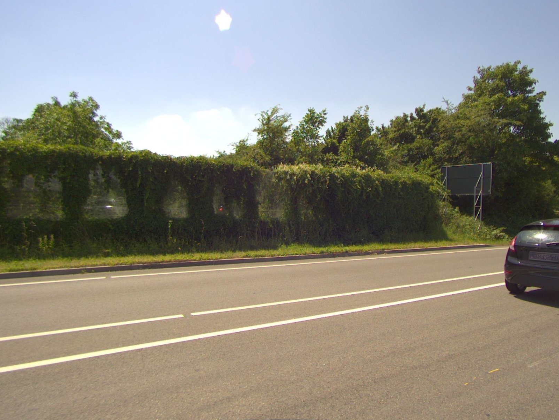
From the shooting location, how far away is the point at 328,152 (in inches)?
952

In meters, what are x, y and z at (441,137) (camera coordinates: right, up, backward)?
(12.46, 5.33, -26.45)

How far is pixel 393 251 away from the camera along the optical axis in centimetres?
1261

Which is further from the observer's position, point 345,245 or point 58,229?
point 345,245

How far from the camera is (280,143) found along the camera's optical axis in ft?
75.4

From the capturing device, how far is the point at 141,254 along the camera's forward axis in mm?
9392

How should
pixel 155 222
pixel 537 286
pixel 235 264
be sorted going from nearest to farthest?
pixel 537 286 → pixel 235 264 → pixel 155 222

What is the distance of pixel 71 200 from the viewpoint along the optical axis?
10.6 meters

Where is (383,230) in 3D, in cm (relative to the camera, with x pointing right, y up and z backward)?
(486, -92, -1605)

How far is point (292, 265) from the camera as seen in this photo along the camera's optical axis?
9.21 m

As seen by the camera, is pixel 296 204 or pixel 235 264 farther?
pixel 296 204

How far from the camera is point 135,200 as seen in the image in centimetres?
1142

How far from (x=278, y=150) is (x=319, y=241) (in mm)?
7734

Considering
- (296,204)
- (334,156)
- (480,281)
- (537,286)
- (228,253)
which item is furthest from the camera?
(334,156)

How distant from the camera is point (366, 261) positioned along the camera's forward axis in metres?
10.1

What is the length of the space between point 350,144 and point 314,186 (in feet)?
26.2

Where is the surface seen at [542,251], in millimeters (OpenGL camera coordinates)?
(3916, -594, -5105)

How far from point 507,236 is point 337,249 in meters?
6.72

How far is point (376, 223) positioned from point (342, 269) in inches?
328

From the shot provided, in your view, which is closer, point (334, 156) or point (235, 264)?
point (235, 264)

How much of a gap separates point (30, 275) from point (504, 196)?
3479 centimetres

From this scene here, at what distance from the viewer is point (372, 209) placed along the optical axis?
1651 centimetres

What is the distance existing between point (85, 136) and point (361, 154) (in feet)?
70.1
